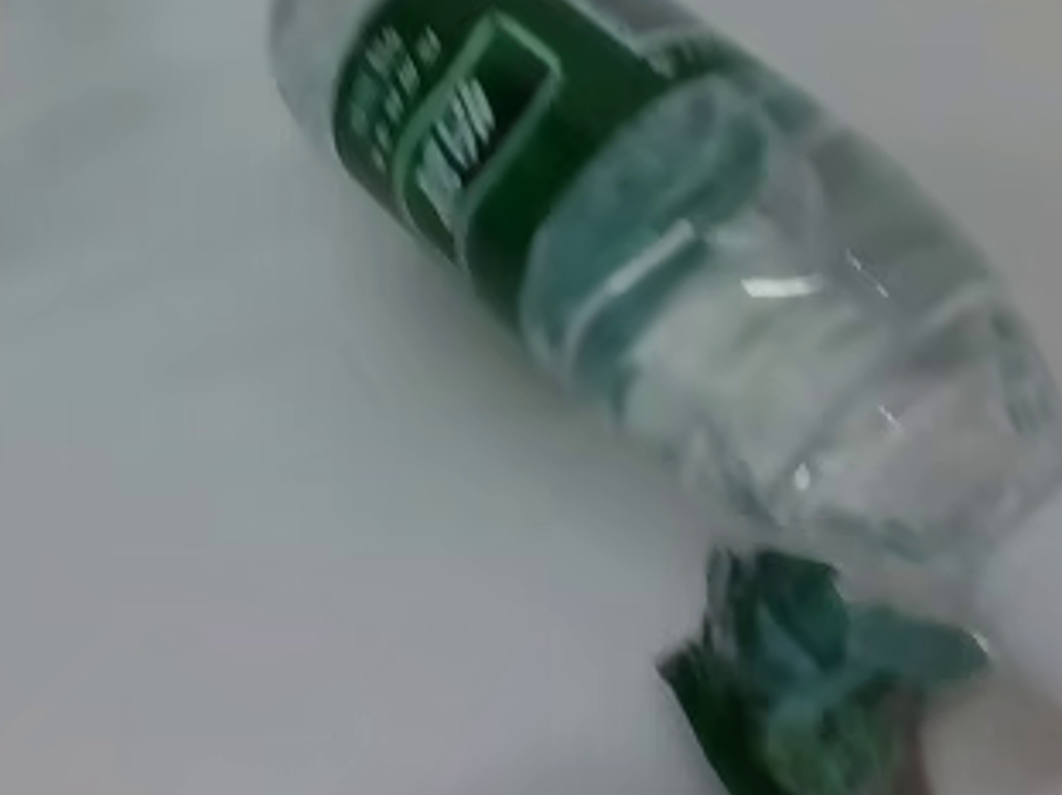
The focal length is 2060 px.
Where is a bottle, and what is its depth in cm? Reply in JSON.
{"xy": [691, 243], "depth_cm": 29.8}
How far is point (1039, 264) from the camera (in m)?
0.349
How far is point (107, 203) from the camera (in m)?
0.403
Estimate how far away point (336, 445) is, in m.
0.354
